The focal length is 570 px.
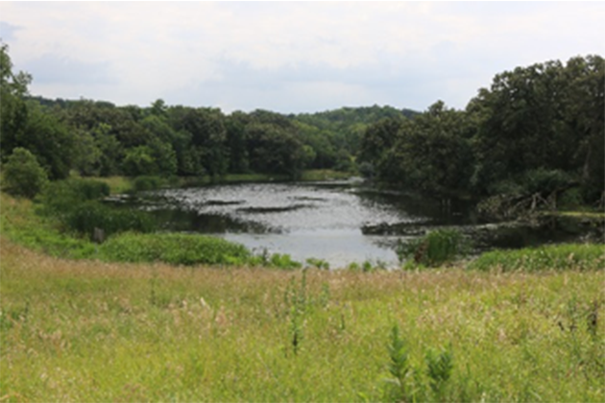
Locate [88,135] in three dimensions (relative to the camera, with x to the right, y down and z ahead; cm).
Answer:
(-2791, -859, 7412)

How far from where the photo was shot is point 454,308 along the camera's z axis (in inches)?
258

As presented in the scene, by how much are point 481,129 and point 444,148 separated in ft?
29.0

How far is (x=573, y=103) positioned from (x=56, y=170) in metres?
46.2

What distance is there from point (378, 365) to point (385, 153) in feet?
247

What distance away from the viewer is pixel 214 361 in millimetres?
5102

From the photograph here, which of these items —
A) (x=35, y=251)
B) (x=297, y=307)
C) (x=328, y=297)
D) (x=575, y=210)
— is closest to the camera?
(x=297, y=307)

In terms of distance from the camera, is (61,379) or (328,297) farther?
(328,297)

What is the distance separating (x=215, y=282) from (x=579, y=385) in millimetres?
8882

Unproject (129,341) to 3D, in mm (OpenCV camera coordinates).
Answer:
(-2030, 1636, 6645)

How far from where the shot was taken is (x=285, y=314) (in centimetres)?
725

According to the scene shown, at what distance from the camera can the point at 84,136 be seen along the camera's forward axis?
7144 centimetres

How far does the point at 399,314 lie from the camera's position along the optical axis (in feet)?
21.9

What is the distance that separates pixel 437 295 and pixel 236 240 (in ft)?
76.8

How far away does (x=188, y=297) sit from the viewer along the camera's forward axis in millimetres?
10711

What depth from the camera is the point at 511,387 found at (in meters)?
4.20

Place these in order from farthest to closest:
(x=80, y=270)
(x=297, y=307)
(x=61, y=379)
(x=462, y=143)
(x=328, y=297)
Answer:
(x=462, y=143) → (x=80, y=270) → (x=328, y=297) → (x=297, y=307) → (x=61, y=379)

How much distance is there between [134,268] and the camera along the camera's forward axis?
15.8m

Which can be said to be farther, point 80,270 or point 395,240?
point 395,240

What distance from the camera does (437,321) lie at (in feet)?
19.4

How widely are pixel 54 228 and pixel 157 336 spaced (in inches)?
991

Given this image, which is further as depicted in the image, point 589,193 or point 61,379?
point 589,193

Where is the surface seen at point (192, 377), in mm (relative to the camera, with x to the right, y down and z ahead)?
(-939, 1504, 4844)
